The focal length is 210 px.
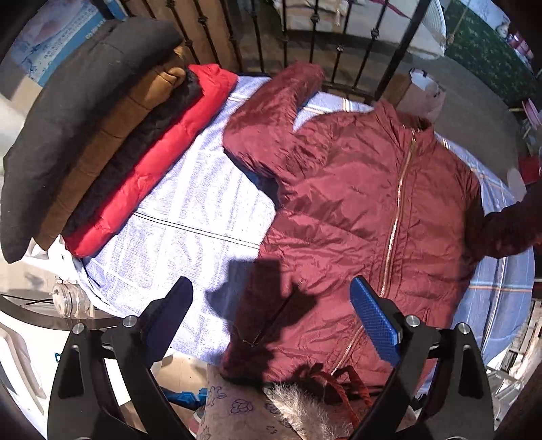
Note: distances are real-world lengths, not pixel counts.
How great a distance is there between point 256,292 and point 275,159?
207mm

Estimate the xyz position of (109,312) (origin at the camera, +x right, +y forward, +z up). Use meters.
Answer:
(-0.367, 0.337, -0.212)

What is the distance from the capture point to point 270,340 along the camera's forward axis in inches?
12.08

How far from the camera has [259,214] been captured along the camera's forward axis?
0.366 meters

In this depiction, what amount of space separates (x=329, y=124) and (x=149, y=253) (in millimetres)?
438

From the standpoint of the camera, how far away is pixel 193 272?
14.00 inches

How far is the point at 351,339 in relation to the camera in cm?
30.1

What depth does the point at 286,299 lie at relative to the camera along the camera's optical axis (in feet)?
1.051

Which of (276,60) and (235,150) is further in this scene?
(276,60)

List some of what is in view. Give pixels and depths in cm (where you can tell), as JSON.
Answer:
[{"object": "bed", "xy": [176, 216], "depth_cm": 37.5}, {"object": "maroon jacket", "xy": [366, 216]}]

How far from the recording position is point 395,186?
1.137 ft

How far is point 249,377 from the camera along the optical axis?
0.933 feet

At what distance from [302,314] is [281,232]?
0.460 ft

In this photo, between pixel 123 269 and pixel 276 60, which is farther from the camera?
pixel 276 60

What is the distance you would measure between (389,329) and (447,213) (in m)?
0.432

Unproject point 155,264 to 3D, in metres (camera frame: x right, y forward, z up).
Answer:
(-0.225, 0.361, -0.088)

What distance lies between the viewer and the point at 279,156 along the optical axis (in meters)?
0.257
